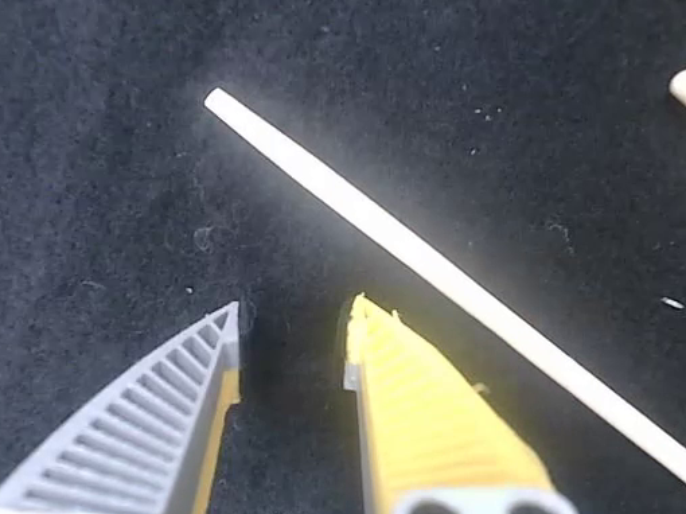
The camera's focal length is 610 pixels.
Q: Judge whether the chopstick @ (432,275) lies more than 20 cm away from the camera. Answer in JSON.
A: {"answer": false}
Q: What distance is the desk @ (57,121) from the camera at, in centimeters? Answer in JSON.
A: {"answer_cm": 11.7}
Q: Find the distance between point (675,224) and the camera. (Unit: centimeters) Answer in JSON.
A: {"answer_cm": 13.1}
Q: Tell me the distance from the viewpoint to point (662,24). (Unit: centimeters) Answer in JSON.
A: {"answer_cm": 12.4}
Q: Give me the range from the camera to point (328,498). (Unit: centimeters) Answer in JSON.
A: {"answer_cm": 13.2}
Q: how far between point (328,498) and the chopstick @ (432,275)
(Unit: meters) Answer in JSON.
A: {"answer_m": 0.052}
